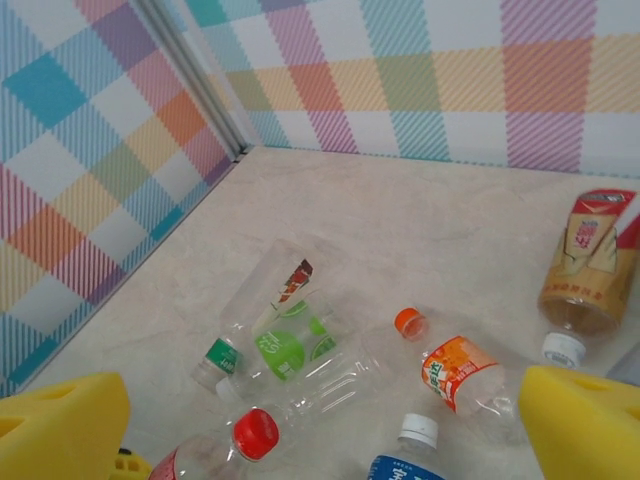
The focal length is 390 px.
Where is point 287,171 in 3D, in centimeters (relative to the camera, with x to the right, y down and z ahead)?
(-5.3, -13.4, 75.3)

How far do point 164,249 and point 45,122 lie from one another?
282mm

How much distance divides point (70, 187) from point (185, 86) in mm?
307

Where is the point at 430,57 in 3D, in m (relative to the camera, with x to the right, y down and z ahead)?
(0.150, -0.239, 0.508)

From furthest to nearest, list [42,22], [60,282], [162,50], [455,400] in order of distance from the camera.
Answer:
[162,50] → [60,282] → [42,22] → [455,400]

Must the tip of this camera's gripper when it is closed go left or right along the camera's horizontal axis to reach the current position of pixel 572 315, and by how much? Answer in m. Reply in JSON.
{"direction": "right", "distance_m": 0.221}

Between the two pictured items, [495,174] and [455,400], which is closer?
[455,400]

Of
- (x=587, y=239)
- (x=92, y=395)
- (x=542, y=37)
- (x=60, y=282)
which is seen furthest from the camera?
(x=60, y=282)

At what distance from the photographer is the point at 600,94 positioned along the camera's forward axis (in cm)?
42.9

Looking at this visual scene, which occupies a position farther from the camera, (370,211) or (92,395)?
(370,211)

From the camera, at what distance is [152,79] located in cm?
75.9

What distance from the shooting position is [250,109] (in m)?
0.814

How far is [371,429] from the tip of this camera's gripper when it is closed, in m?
0.332

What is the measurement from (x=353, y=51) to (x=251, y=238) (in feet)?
1.077

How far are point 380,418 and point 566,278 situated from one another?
0.218 metres

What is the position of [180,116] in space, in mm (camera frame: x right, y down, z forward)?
(-283, -262, 821)

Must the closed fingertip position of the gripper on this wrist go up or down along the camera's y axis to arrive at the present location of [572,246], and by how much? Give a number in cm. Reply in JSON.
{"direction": "up", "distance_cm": 3.0}

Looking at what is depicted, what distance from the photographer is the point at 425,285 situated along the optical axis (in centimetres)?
47.1

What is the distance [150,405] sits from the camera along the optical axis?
1.654 ft

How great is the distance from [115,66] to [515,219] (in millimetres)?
709

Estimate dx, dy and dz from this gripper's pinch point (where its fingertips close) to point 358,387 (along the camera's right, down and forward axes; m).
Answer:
(0.044, 0.120, 0.324)

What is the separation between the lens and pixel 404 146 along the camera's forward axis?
0.650m

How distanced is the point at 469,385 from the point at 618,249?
181 millimetres

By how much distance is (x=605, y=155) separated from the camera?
0.475 m

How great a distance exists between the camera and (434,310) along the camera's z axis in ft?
1.455

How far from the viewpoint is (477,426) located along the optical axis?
1.116 feet

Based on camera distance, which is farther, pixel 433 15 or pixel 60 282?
pixel 60 282
